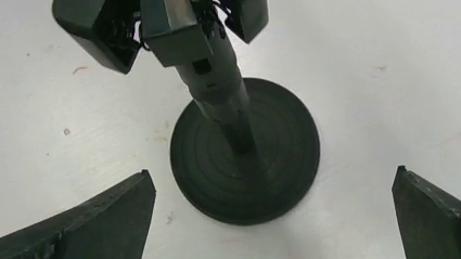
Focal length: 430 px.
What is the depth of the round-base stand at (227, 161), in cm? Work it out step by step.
True size ≈ 10.9 cm
Edge pixels: (178, 183), (315, 125)
Size in pixels = √((315 - 178)² + (183 - 125)²) = 149 px
Distance = focal length × true size / size in pixels = 430 × 10.9 / 149 = 31.5 cm
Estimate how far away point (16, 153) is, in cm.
32.0
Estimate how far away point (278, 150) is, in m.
0.31
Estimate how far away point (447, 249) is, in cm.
10.0
